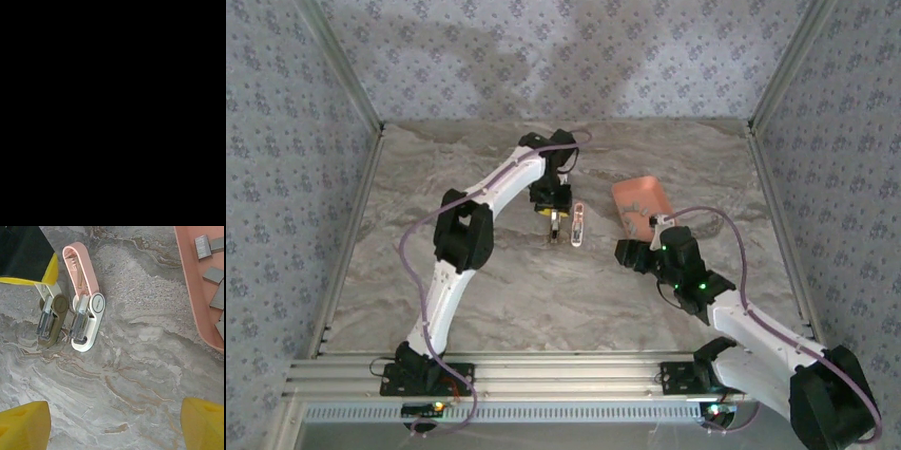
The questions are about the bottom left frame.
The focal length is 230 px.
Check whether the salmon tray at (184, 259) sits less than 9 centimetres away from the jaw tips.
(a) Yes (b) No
(b) No
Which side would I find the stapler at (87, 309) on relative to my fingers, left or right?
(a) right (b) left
(b) left
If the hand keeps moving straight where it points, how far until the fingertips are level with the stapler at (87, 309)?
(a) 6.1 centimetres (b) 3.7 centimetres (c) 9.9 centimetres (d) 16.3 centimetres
(d) 16.3 centimetres
